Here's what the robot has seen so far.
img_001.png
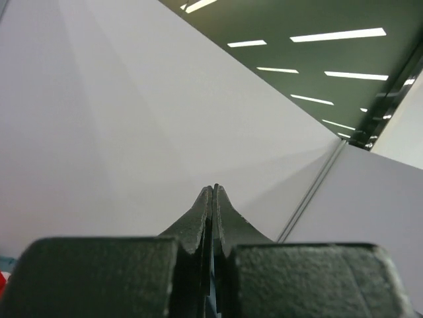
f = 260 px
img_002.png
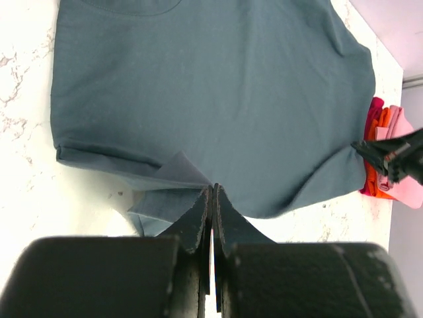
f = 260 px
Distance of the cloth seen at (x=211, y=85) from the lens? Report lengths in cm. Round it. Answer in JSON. {"result_cm": 35}
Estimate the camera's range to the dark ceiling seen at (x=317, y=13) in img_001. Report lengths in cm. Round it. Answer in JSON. {"result_cm": 206}
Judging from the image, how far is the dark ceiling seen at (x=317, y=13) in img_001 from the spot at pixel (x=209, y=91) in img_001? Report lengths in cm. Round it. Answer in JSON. {"result_cm": 177}
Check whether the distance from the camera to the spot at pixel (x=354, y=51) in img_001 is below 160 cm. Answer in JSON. {"result": false}
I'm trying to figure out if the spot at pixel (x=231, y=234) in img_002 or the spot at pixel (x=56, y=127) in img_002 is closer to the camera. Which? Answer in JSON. {"result": "spot at pixel (x=231, y=234) in img_002"}
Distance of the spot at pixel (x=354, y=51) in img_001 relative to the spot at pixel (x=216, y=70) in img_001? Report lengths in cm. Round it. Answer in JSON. {"result_cm": 199}
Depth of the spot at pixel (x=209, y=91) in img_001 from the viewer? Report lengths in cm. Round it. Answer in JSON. {"result_cm": 83}
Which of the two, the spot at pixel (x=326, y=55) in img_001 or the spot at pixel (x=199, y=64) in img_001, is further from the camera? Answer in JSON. {"result": "spot at pixel (x=326, y=55) in img_001"}
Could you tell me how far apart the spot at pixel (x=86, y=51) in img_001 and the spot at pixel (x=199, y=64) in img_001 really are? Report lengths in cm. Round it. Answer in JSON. {"result_cm": 32}
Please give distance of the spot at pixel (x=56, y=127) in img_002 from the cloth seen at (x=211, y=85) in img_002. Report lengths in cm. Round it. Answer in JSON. {"result_cm": 20}
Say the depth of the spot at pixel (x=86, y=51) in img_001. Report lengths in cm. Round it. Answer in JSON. {"result_cm": 67}
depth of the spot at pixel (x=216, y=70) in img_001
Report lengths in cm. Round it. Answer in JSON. {"result_cm": 82}
